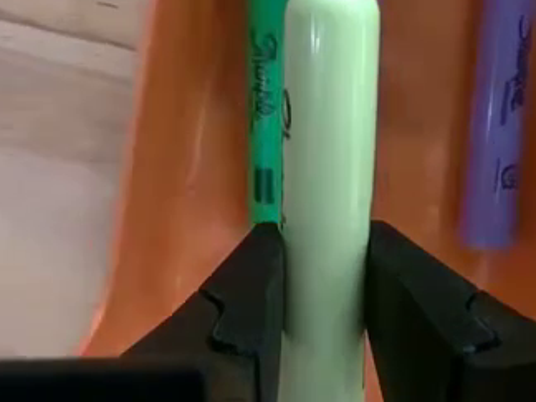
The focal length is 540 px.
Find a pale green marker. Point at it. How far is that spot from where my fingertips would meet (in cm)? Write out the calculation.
Where the fingertips would meet: at (327, 243), depth ≈ 10.9 cm
Pale green marker: at (326, 101), depth ≈ 8.8 cm
Ahead = object depth - fingertip depth = 8.8 - 10.9 = -2.1 cm
Right of the fingertips ≈ -0.2 cm
Down from the fingertips ≈ -2.7 cm
Distance = √(ahead² + right² + down²) = √((-2.1)² + (-0.2)² + (-2.7)²) = 3.4 cm
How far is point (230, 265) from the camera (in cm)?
8.4
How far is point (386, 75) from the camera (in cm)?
18.8
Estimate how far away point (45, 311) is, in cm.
20.2
